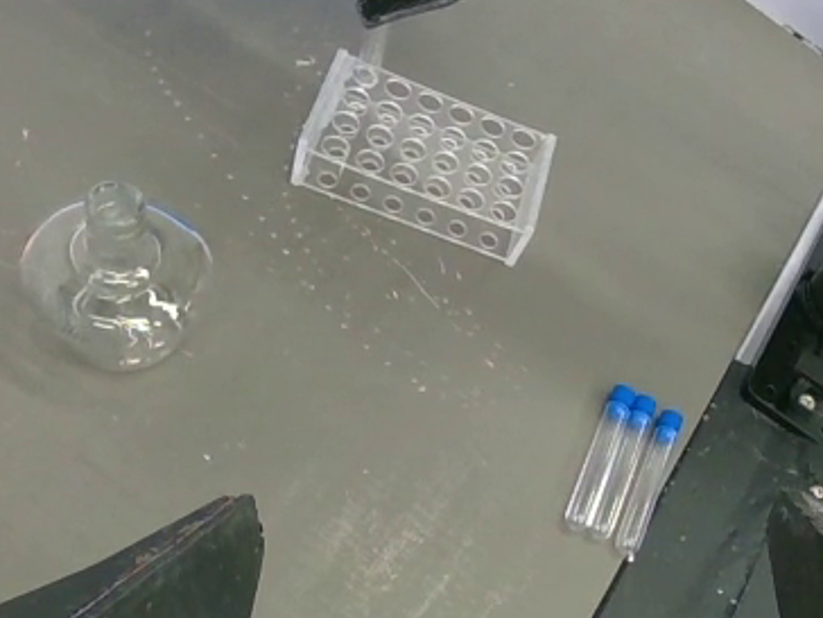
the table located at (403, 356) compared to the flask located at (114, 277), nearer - the flask
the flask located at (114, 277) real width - 73 mm
